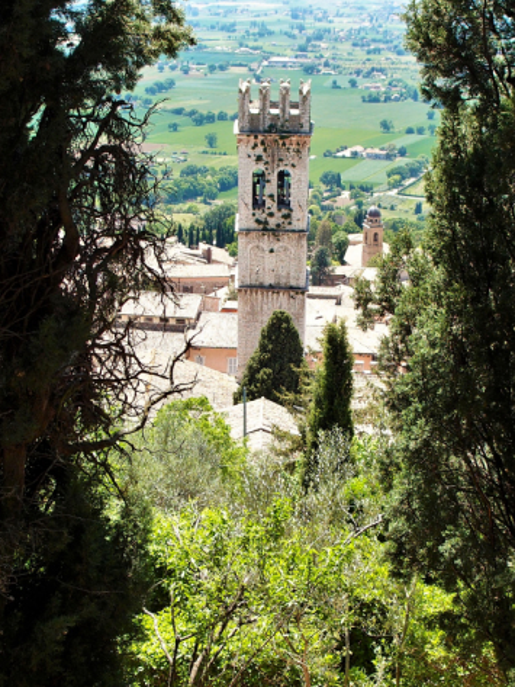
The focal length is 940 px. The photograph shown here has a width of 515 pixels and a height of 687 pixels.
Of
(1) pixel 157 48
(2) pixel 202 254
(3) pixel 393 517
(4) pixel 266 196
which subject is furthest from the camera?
(2) pixel 202 254

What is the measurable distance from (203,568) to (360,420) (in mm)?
11987

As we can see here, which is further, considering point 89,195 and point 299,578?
point 299,578

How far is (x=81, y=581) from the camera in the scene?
224 inches

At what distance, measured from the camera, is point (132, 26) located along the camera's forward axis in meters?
6.18

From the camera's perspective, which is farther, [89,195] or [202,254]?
[202,254]

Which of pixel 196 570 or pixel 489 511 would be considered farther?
pixel 196 570

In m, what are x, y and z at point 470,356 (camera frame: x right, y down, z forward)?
(1.59, 0.10, 6.95)

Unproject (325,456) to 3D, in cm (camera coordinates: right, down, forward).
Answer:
(102, 169, 1406)

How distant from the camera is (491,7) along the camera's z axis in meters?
7.08

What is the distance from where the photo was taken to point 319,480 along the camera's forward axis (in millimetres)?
13100

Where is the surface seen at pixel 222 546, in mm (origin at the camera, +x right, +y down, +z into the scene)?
(-307, 1794, 8330)

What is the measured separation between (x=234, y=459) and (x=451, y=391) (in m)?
10.9

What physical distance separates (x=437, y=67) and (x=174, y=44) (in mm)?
2241

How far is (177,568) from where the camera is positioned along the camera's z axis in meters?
8.55

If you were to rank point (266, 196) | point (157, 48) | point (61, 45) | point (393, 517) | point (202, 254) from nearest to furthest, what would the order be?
point (61, 45) → point (157, 48) → point (393, 517) → point (266, 196) → point (202, 254)

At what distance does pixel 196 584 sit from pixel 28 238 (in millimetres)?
4306

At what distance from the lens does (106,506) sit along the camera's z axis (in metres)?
6.55

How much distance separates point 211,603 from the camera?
26.4 ft

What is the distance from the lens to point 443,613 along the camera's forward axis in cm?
711

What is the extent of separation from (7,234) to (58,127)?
65cm

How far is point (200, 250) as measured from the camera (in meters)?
79.0

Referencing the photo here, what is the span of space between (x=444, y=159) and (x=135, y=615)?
4.20 m
